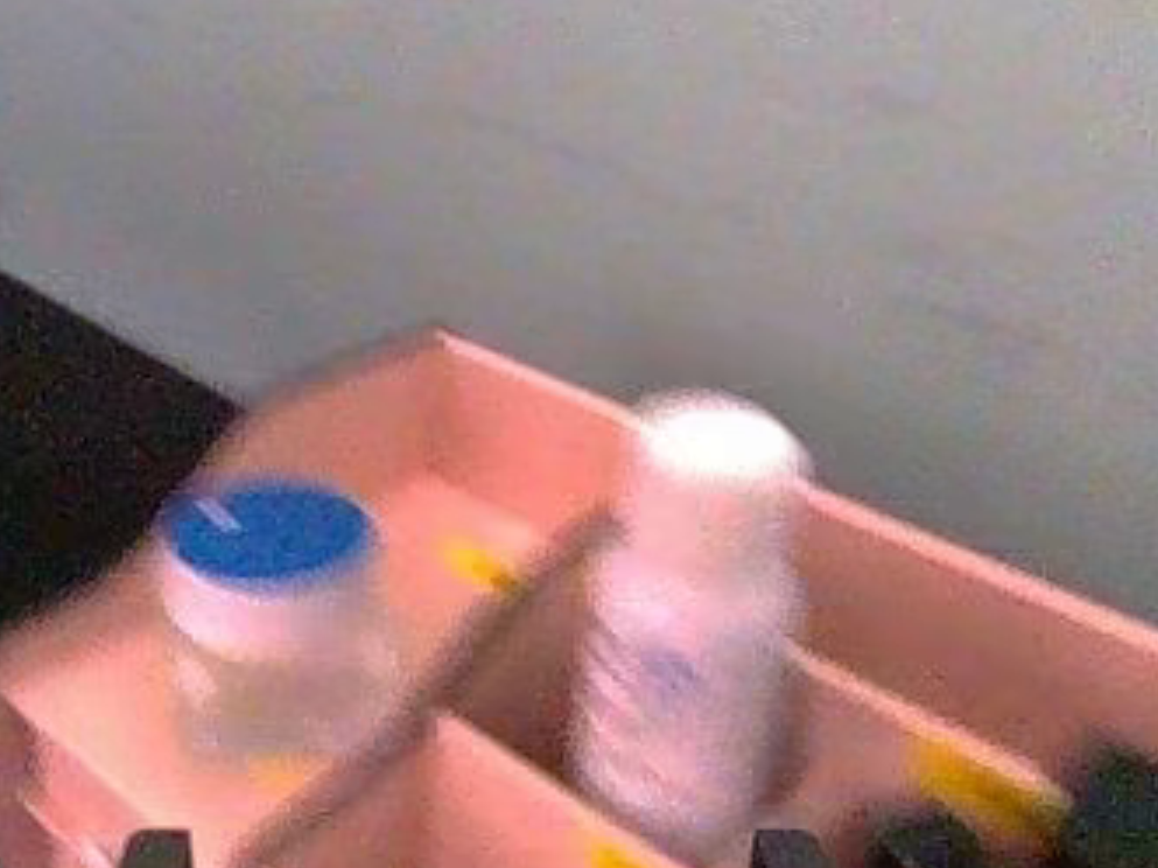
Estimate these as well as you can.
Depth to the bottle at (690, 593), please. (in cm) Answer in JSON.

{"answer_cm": 28.5}

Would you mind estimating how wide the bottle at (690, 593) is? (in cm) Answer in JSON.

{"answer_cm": 4.2}

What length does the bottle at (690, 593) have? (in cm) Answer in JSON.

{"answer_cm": 10.3}

